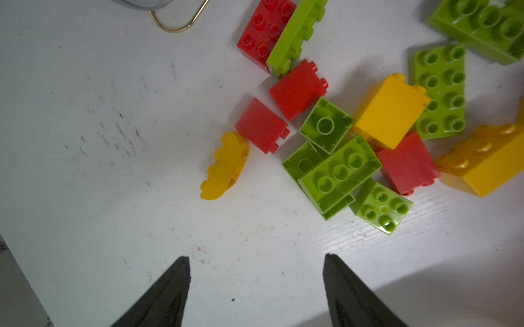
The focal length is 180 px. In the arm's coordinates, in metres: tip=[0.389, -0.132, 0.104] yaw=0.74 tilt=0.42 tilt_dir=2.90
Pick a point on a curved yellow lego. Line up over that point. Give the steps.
Curved yellow lego: at (232, 154)
Going straight down, the gripper lands at: (278, 203)
Error right in the picture ~ -0.037 m
Error up in the picture ~ 0.049 m
Picture right, in the arm's axes = (cos(yaw), sin(yaw)) = (cos(0.74), sin(0.74)) = (0.738, 0.674)
Picture up, in the arm's axes = (-sin(yaw), cos(yaw)) = (-0.674, 0.738)
Move = error right * picture right + error up * picture up = -0.037 * (0.738, 0.674) + 0.049 * (-0.674, 0.738) = (-0.060, 0.011) m
Target = tip + move = (0.389, -0.132) + (-0.060, 0.011) = (0.329, -0.121) m
Length of the move = sqrt((-0.060)**2 + 0.011**2) = 0.061 m
Already lined up (within 0.02 m)? 0.061 >= 0.02, so no
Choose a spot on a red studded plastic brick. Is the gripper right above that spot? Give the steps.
Red studded plastic brick: at (261, 126)
Going straight down, the gripper lands at: (278, 203)
Error right in the picture ~ -0.015 m
Error up in the picture ~ 0.071 m
Picture right, in the arm's axes = (cos(yaw), sin(yaw)) = (cos(0.74), sin(0.74)) = (0.738, 0.674)
Picture up, in the arm's axes = (-sin(yaw), cos(yaw)) = (-0.674, 0.738)
Move = error right * picture right + error up * picture up = -0.015 * (0.738, 0.674) + 0.071 * (-0.674, 0.738) = (-0.059, 0.042) m
Target = tip + move = (0.389, -0.132) + (-0.059, 0.042) = (0.330, -0.090) m
Length of the move = sqrt((-0.059)**2 + 0.042**2) = 0.072 m
Lined up (within 0.02 m)? 0.072 >= 0.02, so no
